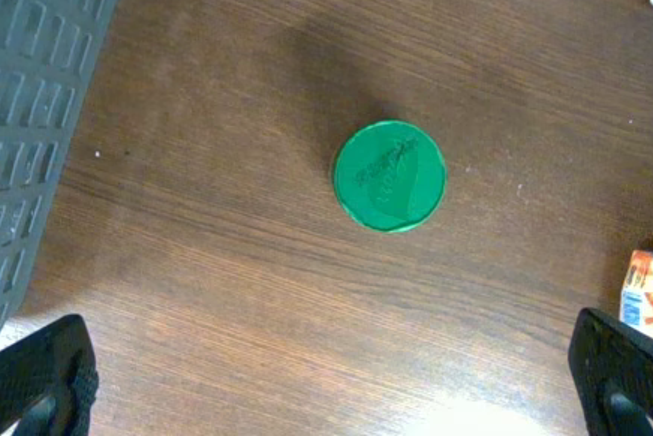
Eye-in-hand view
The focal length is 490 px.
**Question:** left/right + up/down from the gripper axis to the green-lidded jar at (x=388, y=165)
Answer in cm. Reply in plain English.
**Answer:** Move 3.1 cm to the right and 5.3 cm down.

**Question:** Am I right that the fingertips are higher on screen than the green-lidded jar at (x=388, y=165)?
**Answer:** No.

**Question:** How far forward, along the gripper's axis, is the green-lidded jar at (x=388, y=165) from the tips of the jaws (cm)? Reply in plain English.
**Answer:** 18.7 cm in the pointing direction.

